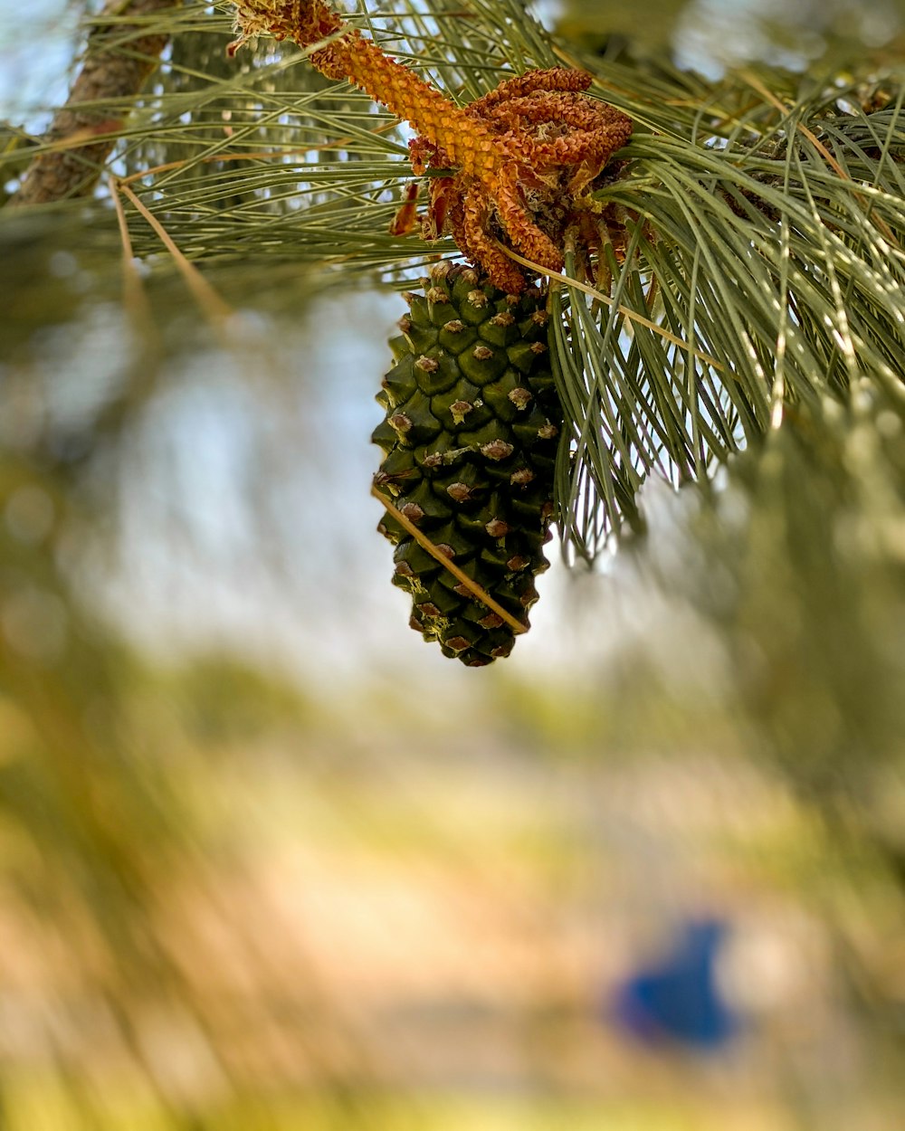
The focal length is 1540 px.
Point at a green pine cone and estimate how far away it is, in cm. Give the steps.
Location: (471, 456)
Edges: (471, 270), (471, 666)
Apparent size = 666 - 270 = 396 px
Physical size: about 10.8 cm
Distance = focal length * physical size / apparent size = 1540 * 10.8 / 396 = 42.0 cm
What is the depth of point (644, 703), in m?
0.248
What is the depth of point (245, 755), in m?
0.220
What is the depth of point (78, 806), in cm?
22.2
